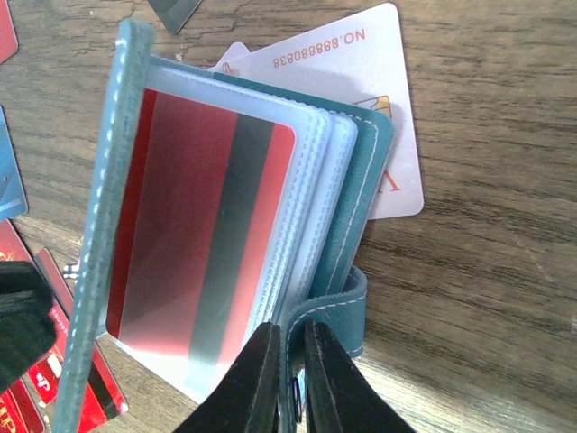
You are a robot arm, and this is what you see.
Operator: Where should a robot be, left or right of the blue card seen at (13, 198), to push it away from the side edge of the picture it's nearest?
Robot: left
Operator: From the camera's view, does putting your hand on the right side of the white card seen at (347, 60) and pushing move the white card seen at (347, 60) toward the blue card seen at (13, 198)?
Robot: yes
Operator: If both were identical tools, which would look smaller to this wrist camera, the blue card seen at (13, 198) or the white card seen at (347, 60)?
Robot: the blue card
